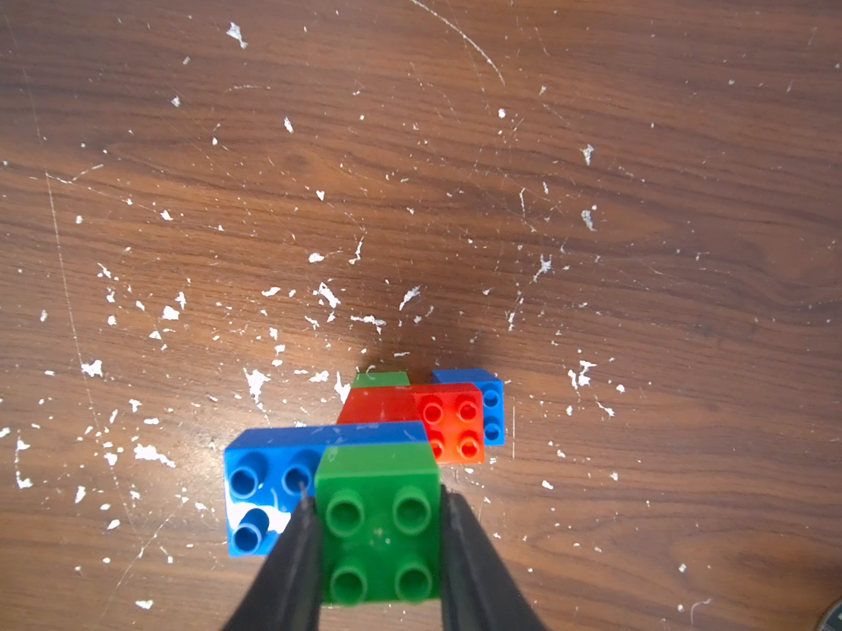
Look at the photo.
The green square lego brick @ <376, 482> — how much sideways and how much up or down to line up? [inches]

0.0 inches right and 0.6 inches up should do it.

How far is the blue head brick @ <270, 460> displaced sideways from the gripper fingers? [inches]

That's 1.2 inches left.

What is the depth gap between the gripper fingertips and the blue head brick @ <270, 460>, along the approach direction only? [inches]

The blue head brick @ <270, 460>: 0.6 inches.

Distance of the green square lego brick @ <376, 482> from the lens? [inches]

3.4 inches, roughly.

